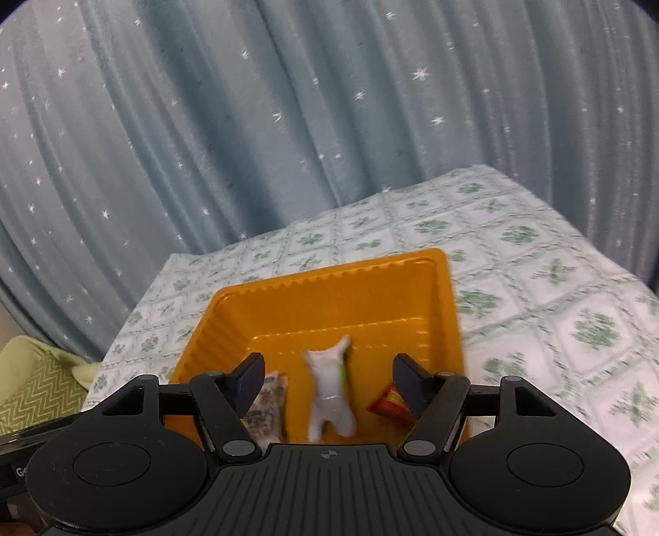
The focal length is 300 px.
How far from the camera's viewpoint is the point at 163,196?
63.7 centimetres

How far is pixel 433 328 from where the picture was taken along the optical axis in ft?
0.880

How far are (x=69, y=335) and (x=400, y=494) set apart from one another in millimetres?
1394

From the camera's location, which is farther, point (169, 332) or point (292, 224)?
point (292, 224)

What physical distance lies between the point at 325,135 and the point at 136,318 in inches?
21.33

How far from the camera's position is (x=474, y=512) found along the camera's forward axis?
0.038 meters

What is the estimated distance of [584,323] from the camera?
21.5cm

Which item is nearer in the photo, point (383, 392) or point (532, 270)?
point (383, 392)

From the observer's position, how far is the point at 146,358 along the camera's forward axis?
43.3cm

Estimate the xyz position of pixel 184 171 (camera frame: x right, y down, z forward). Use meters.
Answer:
(-0.324, -0.256, 0.609)

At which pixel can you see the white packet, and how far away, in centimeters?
(330,384), 26.0 centimeters

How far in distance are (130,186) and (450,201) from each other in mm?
707

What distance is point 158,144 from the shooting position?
567 millimetres

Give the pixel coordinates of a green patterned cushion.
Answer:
(33, 388)

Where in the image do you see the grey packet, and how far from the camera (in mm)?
[266,408], 266 mm

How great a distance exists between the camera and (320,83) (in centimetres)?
49.2

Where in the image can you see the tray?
[449,297]

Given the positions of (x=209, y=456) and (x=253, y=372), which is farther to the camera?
(x=253, y=372)

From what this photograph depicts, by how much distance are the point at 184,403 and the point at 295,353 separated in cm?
25.7

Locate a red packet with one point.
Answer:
(389, 402)

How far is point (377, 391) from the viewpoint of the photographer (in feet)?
0.861

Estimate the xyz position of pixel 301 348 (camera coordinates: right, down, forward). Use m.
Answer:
(-0.030, 0.070, 0.338)
